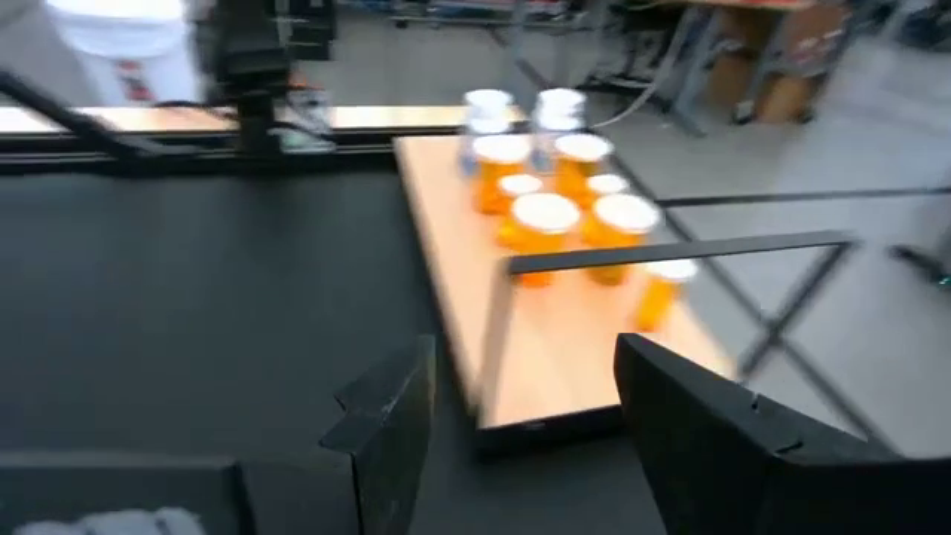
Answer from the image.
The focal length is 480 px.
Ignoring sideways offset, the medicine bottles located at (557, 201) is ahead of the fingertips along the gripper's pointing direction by 0.282 m.
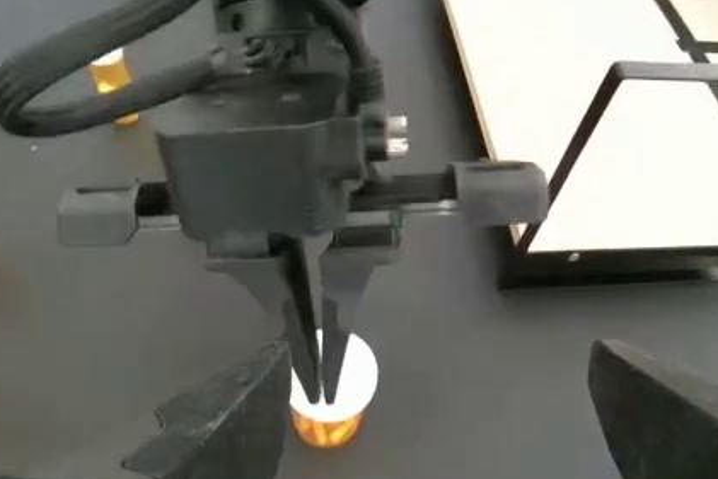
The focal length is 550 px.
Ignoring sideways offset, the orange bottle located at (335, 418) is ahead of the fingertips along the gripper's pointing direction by 0.125 m.
